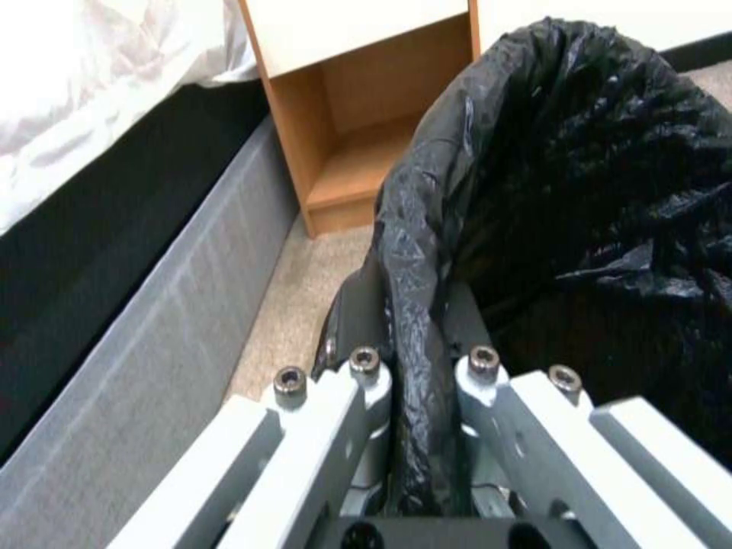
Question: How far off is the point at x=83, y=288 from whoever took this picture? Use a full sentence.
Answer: The point at x=83, y=288 is at a depth of 17.5 in.

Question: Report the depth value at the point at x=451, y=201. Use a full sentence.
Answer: The depth of the point at x=451, y=201 is 4.9 in.

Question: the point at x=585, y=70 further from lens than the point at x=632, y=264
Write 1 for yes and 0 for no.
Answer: 0

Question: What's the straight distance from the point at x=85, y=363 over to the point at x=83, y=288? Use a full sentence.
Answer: The 3D distance between the point at x=85, y=363 and the point at x=83, y=288 comes to 2.6 in.

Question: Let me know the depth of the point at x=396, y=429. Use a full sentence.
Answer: The depth at the point at x=396, y=429 is 3.6 in.

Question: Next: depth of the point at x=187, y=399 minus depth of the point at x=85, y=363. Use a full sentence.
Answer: The extra depth of the point at x=187, y=399 over the point at x=85, y=363 is 3.7 in.

